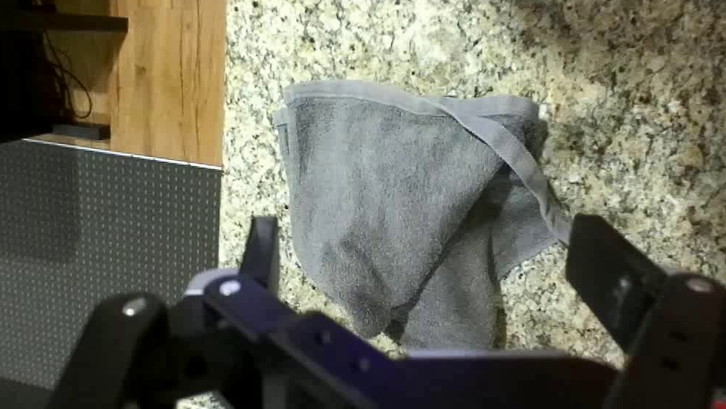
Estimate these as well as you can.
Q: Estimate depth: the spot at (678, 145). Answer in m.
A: Roughly 0.522 m from the viewpoint.
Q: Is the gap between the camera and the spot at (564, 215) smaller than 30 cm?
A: No.
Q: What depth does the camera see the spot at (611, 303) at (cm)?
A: It's roughly 14.4 cm from the lens.
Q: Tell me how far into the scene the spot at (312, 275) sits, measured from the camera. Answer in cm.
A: I'd say 54.6 cm.
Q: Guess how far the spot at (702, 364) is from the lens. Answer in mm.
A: Depth: 90 mm.
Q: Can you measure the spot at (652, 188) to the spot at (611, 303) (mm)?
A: ~449 mm
